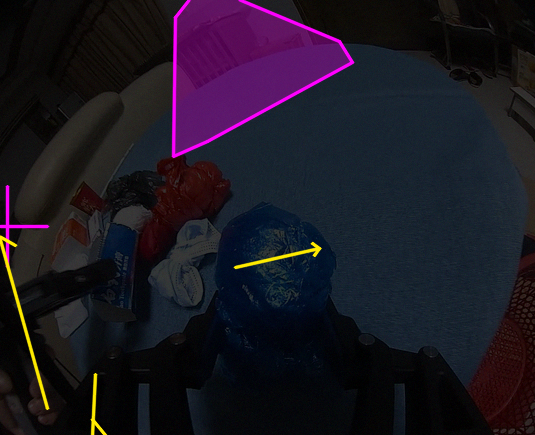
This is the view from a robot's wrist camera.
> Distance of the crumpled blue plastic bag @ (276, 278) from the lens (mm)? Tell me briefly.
Close to 87 millimetres.
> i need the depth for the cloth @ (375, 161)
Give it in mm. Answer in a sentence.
It's about 165 millimetres away.
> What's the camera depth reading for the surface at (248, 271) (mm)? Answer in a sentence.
It's roughly 89 millimetres from the lens.
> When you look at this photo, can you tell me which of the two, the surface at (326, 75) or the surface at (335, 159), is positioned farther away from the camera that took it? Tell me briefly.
The surface at (326, 75), I'd say.
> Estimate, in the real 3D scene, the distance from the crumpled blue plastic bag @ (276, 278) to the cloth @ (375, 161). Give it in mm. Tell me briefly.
Estimated: 135 millimetres.
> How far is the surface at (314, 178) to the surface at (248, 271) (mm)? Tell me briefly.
Somewhere around 118 millimetres.
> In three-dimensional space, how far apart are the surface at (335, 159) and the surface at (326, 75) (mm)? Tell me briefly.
approx 210 millimetres
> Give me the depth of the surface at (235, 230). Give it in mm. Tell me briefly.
102 millimetres, roughly.
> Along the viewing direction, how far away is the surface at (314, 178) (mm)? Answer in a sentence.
I'd say 182 millimetres.
